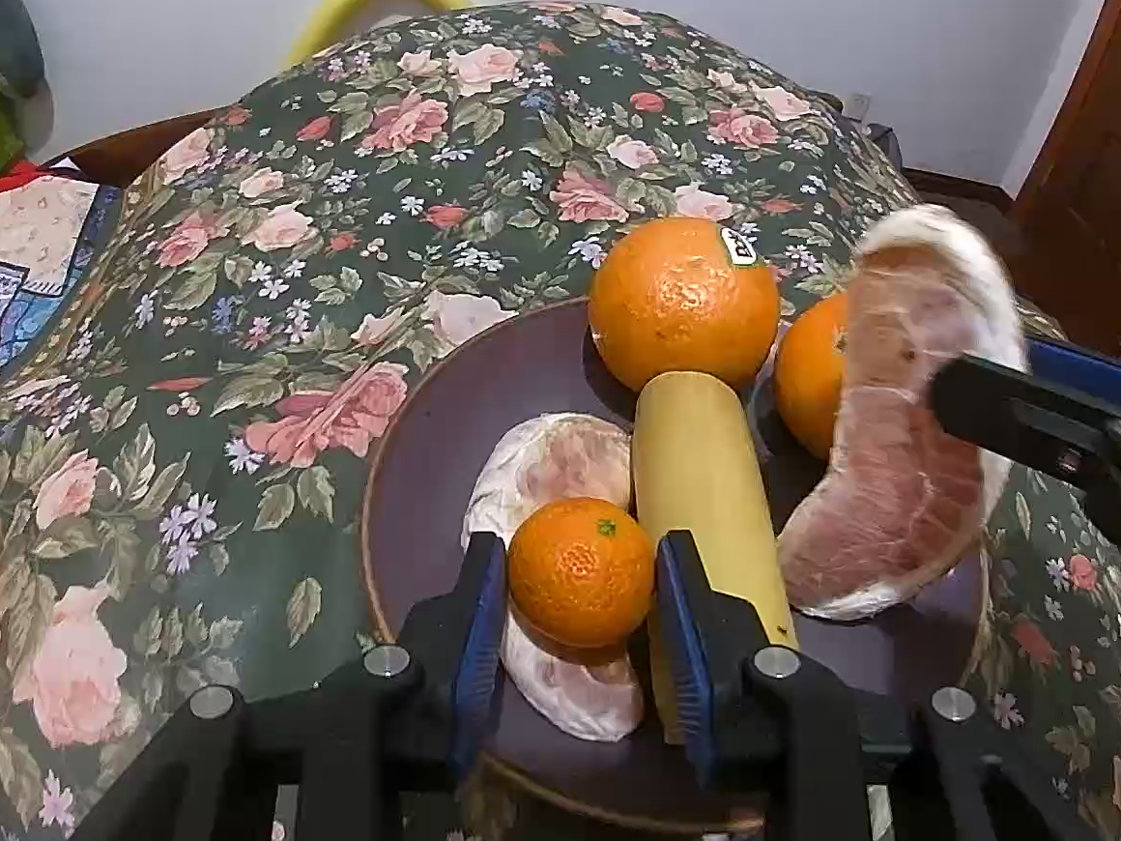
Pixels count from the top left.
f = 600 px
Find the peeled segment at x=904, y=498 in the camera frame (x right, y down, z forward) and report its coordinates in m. 0.076, 0.024, 0.126
